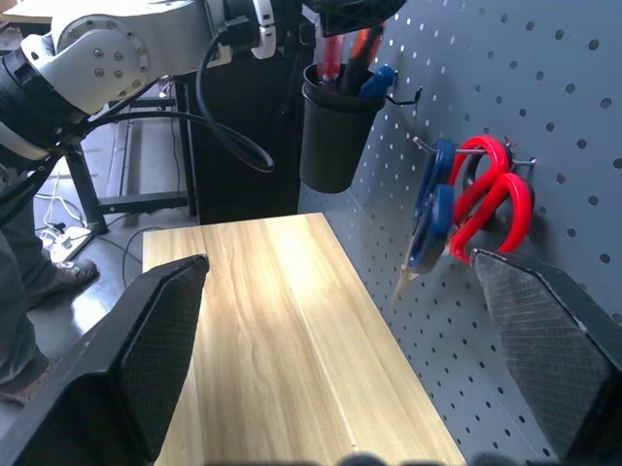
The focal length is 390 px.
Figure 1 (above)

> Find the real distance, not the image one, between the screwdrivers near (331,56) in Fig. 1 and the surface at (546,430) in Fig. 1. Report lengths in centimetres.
~30 centimeters
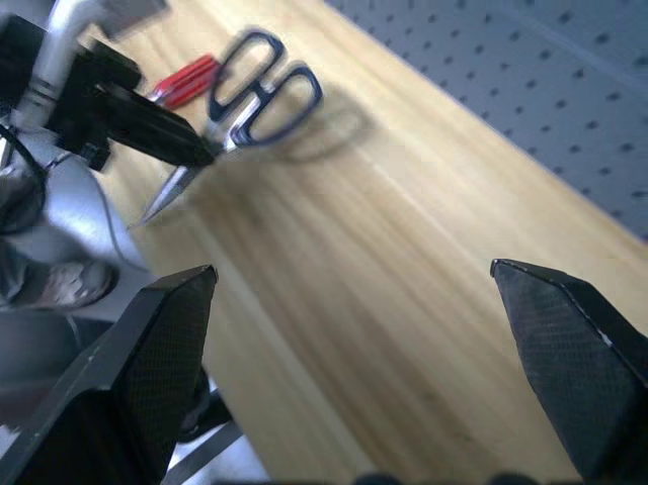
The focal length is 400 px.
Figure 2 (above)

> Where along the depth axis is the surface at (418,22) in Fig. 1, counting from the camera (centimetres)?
~32 centimeters
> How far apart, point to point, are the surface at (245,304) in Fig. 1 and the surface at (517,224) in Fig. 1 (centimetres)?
~32 centimeters
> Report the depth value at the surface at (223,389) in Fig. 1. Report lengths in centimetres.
~36 centimeters
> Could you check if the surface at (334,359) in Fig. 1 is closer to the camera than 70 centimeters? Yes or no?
yes
